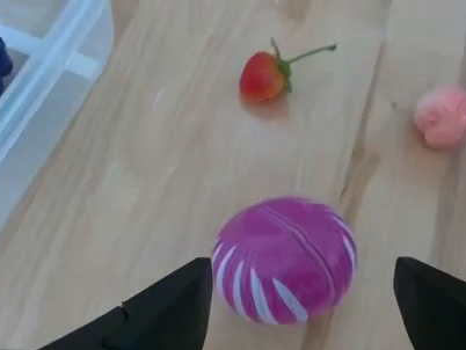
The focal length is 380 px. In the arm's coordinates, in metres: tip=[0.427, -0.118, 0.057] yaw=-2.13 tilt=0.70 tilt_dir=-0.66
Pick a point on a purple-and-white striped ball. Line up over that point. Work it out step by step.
Purple-and-white striped ball: at (284, 260)
Spot straight below the gripper: (298, 285)
Gap right in the picture ≈ -0.004 m
Gap up in the picture ≈ 0.009 m
Picture right, in the arm's axes = (cos(yaw), sin(yaw)) = (cos(-2.13), sin(-2.13)) = (-0.531, -0.848)
Picture up, in the arm's axes = (-sin(yaw), cos(yaw)) = (0.848, -0.531)
Move = gap right × picture right + gap up × picture up = -0.004 × (-0.531, -0.848) + 0.009 × (0.848, -0.531) = (0.010, -0.001) m
Target = tip + move = (0.427, -0.118) + (0.010, -0.001) = (0.437, -0.119) m
Length of the move = √(0.010² + (-0.001)²) = 0.010 m
Already lined up (within 0.02 m)? 0.010 < 0.02, so yes
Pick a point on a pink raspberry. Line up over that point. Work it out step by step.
Pink raspberry: at (443, 115)
Spot straight below the gripper: (298, 285)
Gap right in the picture ≈ 0.074 m
Gap up in the picture ≈ 0.084 m
Picture right, in the arm's axes = (cos(yaw), sin(yaw)) = (cos(-2.13), sin(-2.13)) = (-0.531, -0.848)
Picture up, in the arm's axes = (-sin(yaw), cos(yaw)) = (0.848, -0.531)
Move = gap right × picture right + gap up × picture up = 0.074 × (-0.531, -0.848) + 0.084 × (0.848, -0.531) = (0.032, -0.107) m
Target = tip + move = (0.427, -0.118) + (0.032, -0.107) = (0.459, -0.225) m
Length of the move = √(0.032² + (-0.107)²) = 0.112 m
Already lined up (within 0.02 m)? 0.112 ≥ 0.02, so no
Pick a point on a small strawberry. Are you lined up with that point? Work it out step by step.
Small strawberry: at (263, 75)
Spot straight below the gripper: (298, 285)
Gap right in the picture ≈ -0.011 m
Gap up in the picture ≈ 0.108 m
Picture right, in the arm's axes = (cos(yaw), sin(yaw)) = (cos(-2.13), sin(-2.13)) = (-0.531, -0.848)
Picture up, in the arm's axes = (-sin(yaw), cos(yaw)) = (0.848, -0.531)
Move = gap right × picture right + gap up × picture up = -0.011 × (-0.531, -0.848) + 0.108 × (0.848, -0.531) = (0.097, -0.048) m
Target = tip + move = (0.427, -0.118) + (0.097, -0.048) = (0.524, -0.166) m
Length of the move = √(0.097² + (-0.048)²) = 0.108 m
Lined up (within 0.02 m)? 0.108 ≥ 0.02, so no
